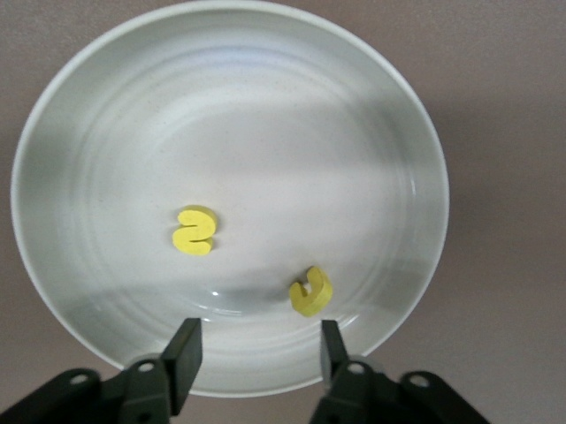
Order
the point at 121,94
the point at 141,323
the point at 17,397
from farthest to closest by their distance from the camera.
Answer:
the point at 17,397
the point at 141,323
the point at 121,94

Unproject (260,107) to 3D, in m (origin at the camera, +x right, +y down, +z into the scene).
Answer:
(-0.012, -0.050, 0.159)

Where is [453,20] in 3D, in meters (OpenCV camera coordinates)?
(0.079, -0.091, 0.159)

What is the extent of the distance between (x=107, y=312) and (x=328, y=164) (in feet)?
0.46

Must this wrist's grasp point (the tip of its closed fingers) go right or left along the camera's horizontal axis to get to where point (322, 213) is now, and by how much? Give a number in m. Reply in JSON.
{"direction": "right", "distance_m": 0.031}

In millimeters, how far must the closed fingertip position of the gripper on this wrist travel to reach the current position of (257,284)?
37

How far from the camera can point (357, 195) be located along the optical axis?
18.0cm

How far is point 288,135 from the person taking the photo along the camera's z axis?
0.17 m

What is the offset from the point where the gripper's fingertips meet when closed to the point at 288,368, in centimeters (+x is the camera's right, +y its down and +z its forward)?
(1.3, 3.4, 4.0)

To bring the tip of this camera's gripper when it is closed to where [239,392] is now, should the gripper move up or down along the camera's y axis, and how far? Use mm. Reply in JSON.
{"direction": "down", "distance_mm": 44}

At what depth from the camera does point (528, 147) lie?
187 millimetres

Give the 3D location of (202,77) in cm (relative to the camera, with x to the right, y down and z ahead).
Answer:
(-3.7, -6.0, 15.0)

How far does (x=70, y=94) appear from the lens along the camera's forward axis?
0.13 m

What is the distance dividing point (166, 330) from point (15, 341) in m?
0.09

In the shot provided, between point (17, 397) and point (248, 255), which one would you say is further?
point (17, 397)

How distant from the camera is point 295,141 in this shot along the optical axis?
0.549ft

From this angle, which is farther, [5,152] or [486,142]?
[486,142]

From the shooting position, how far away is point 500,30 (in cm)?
16.3

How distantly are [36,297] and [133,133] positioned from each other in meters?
0.12

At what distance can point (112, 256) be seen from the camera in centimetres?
17.7

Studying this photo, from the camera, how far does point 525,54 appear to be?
0.17 meters

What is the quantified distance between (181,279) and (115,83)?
4.07 inches

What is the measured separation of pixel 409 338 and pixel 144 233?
180 mm

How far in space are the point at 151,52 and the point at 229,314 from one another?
0.14 metres

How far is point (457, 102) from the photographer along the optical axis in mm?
174

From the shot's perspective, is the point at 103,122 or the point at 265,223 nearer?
the point at 103,122

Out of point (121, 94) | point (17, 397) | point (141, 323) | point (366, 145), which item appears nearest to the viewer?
point (121, 94)
